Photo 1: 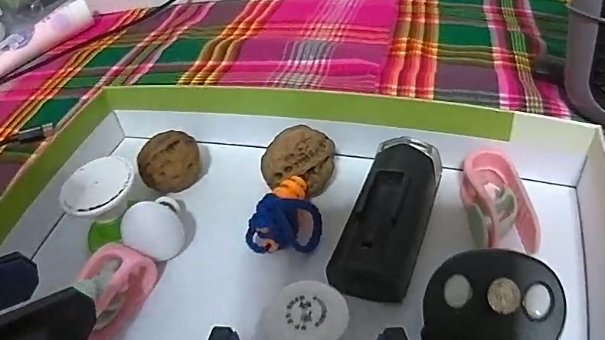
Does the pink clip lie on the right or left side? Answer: Left
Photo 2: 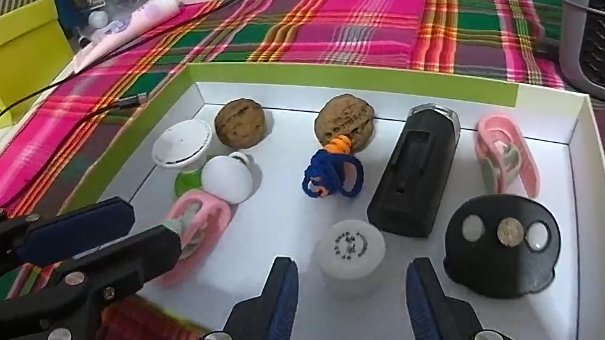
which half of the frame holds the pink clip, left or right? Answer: Left
